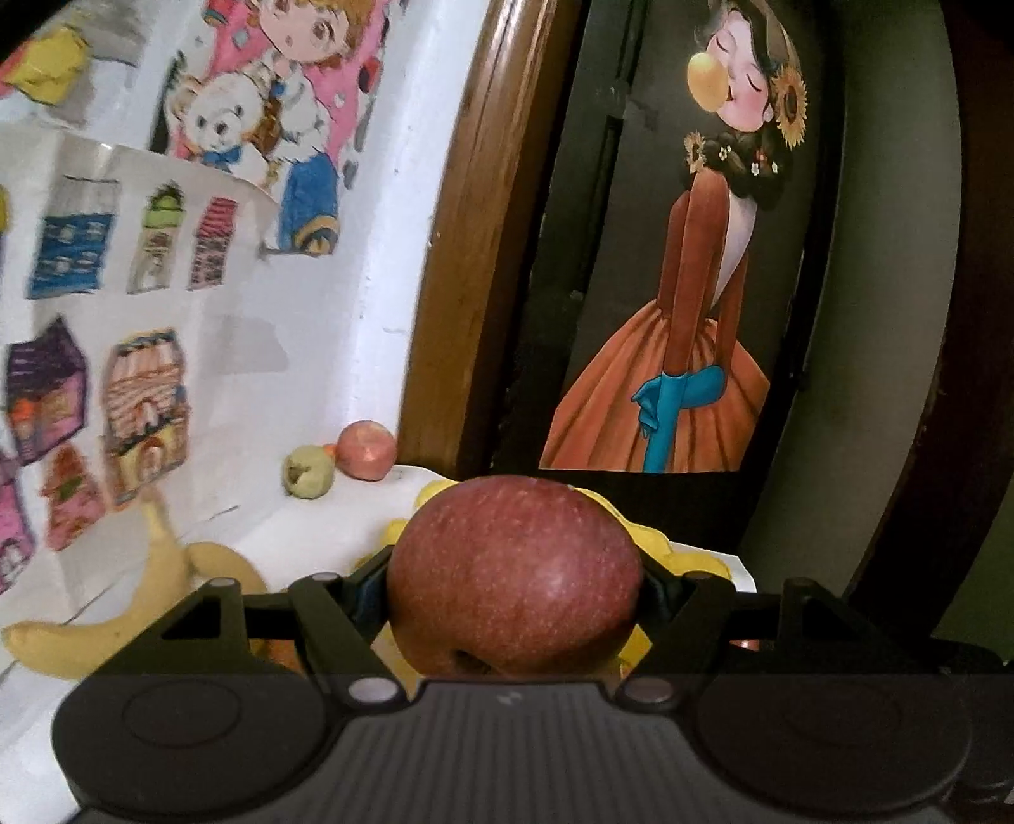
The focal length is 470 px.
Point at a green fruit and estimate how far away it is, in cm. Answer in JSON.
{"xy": [308, 470], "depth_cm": 41.4}
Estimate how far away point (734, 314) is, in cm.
88.6
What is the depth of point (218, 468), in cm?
31.5
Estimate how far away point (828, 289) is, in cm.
121.8
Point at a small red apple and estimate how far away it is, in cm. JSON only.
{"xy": [512, 576], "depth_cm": 9.9}
